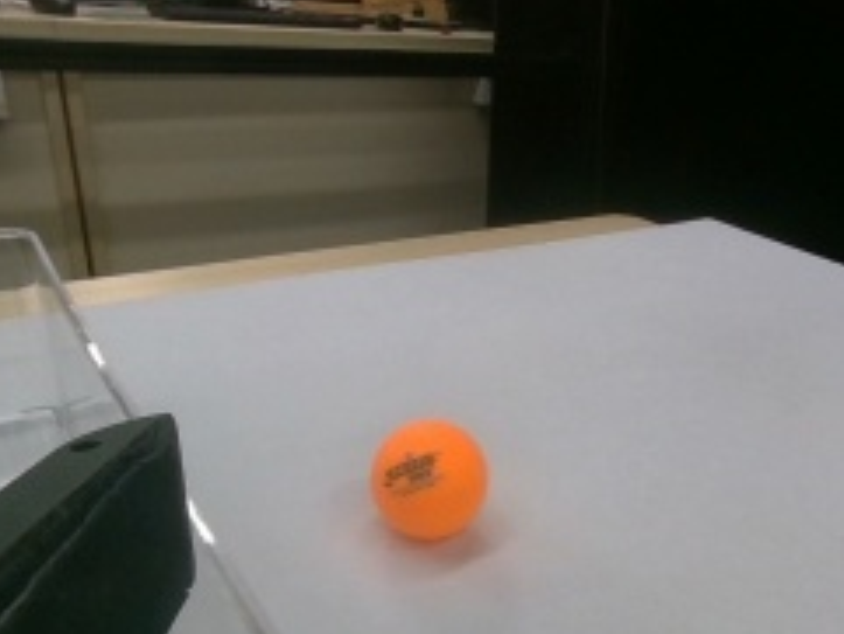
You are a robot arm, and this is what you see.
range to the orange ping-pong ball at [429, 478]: 24.4 cm
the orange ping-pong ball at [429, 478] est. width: 3.7 cm
